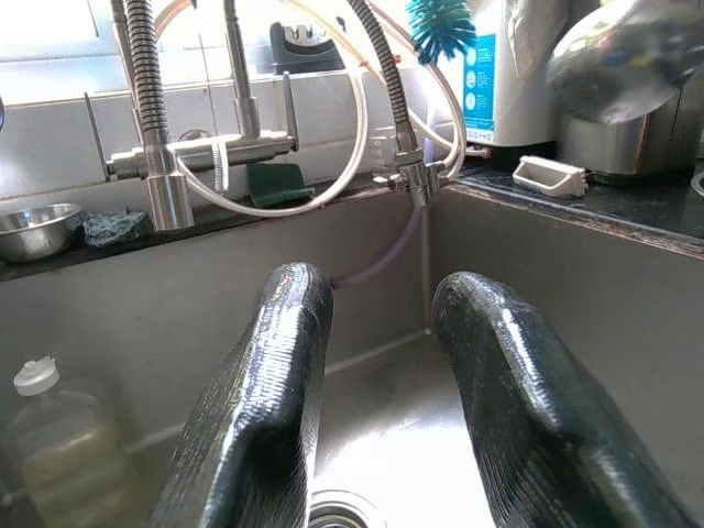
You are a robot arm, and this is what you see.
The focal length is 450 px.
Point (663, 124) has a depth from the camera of 16.4 in.
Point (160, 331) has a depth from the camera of 18.0 in.
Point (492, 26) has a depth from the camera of 18.9 in.
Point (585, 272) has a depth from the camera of 15.0 in.
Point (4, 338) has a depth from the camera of 15.4 in.
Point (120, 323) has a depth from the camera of 17.1 in.
